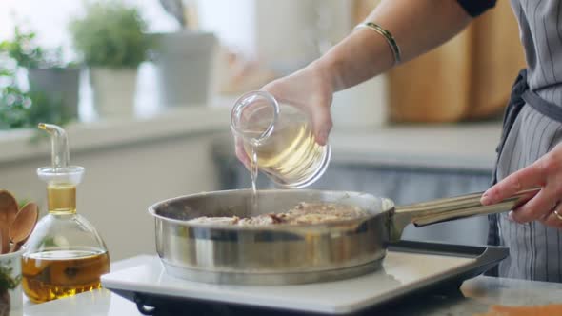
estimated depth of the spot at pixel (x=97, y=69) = 2.689 m
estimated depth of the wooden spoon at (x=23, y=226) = 1.466 m
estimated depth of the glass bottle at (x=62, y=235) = 1.476 m
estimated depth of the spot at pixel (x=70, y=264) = 1.469 m
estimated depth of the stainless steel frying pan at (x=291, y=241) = 1.301 m
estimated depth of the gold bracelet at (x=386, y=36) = 1.727 m
